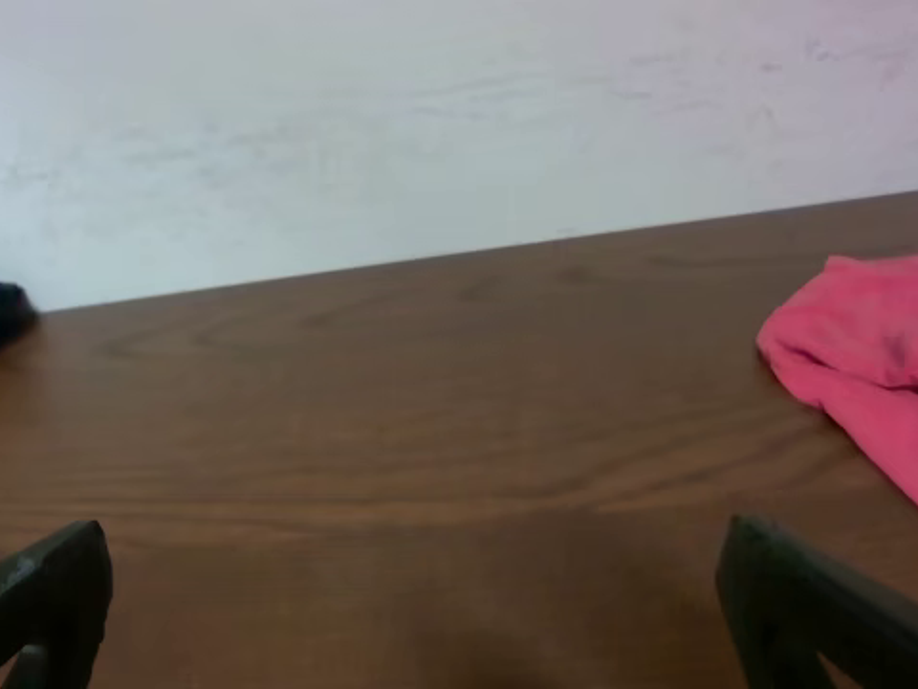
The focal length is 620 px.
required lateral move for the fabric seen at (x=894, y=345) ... Right.
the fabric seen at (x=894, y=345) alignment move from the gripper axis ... 28.4 cm to the right; 8.1 cm down.
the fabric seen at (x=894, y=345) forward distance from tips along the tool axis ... 25.9 cm.
